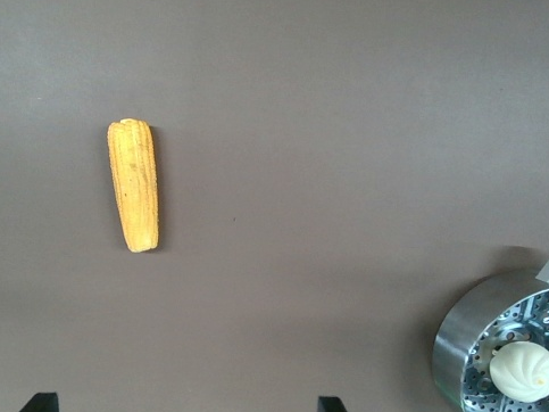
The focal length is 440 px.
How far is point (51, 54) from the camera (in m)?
0.522
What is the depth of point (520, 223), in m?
0.564
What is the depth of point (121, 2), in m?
0.510
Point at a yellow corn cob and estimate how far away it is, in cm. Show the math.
Location: (129, 136)
Endpoints: (127, 119), (143, 251)
Apparent size = √((143 - 127)² + (251 - 119)²) = 133 px
True size ≈ 15.5 cm
Distance = focal length × true size / apparent size = 440 × 15.5 / 133 = 51.3 cm
